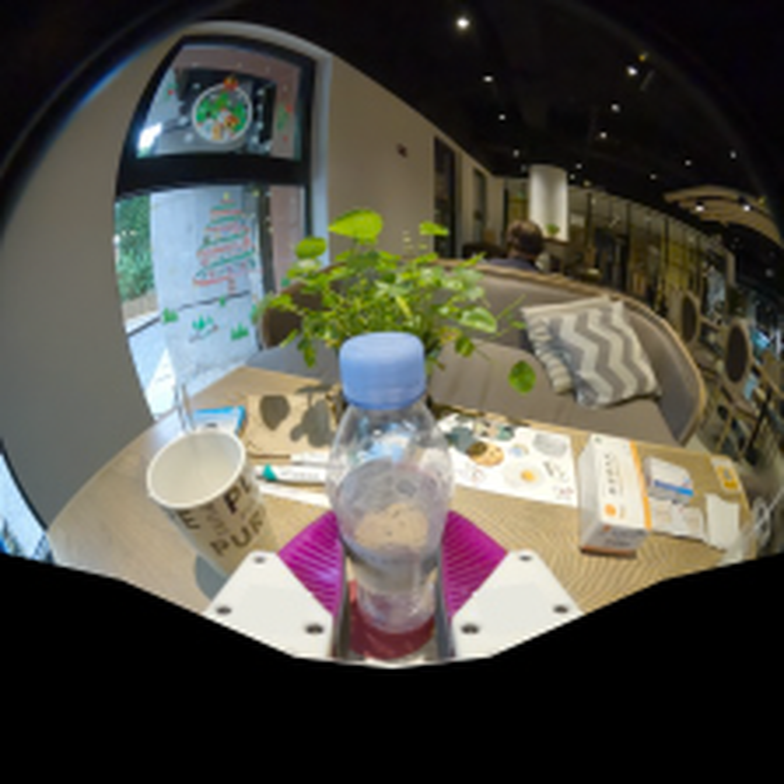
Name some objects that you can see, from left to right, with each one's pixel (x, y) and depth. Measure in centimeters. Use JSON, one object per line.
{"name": "white paper cup", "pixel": [204, 481], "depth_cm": 22.9}
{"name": "blue small box", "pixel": [229, 418], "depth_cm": 41.2}
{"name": "white marker pen", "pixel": [274, 474], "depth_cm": 34.5}
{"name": "white printed paper", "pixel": [491, 456], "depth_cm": 38.9}
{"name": "grey chevron pillow", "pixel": [600, 348], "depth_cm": 91.2}
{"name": "white cardboard box", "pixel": [614, 505], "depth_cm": 23.5}

